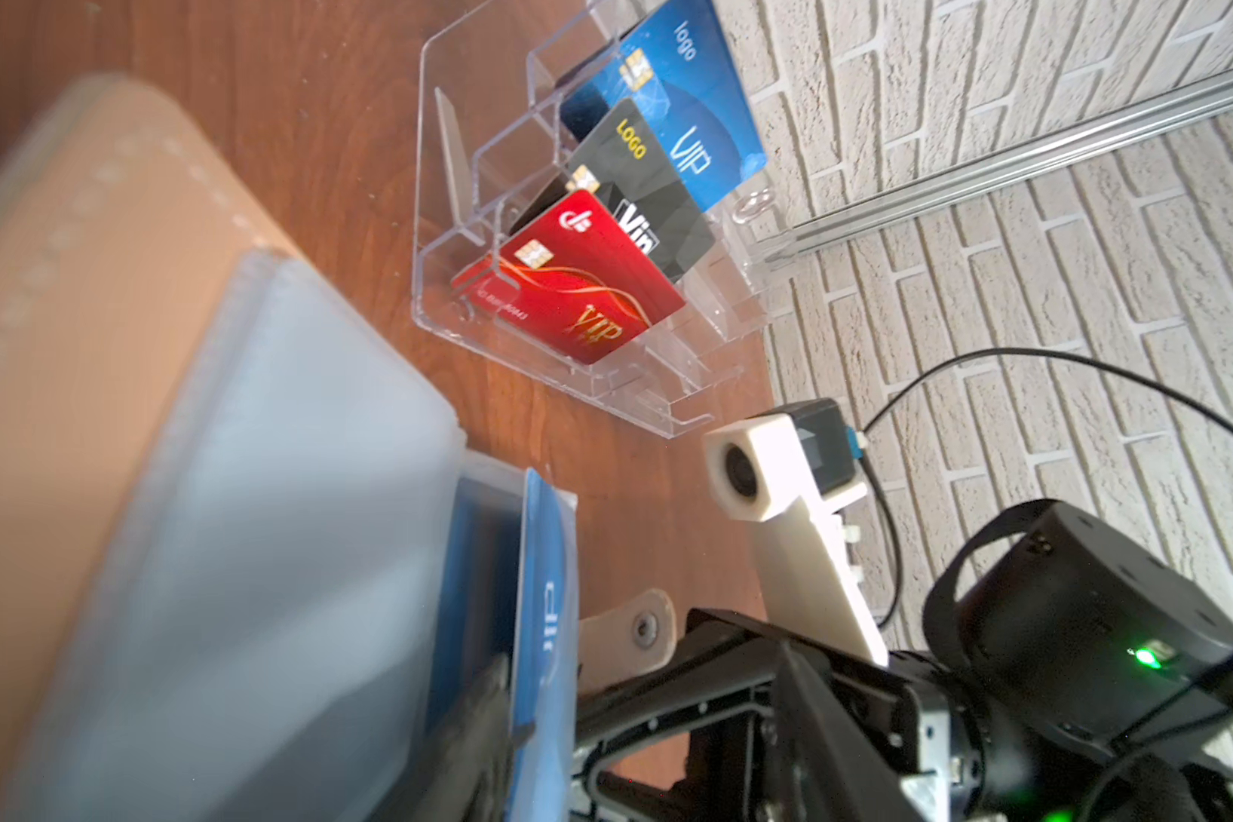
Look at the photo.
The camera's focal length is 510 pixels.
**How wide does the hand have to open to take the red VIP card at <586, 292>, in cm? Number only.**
5.4

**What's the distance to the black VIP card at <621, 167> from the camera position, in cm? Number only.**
17.8

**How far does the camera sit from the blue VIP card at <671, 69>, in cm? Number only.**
17.8

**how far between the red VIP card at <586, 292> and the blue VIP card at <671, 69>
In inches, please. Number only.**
3.1

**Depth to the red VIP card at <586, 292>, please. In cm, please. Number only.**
19.3

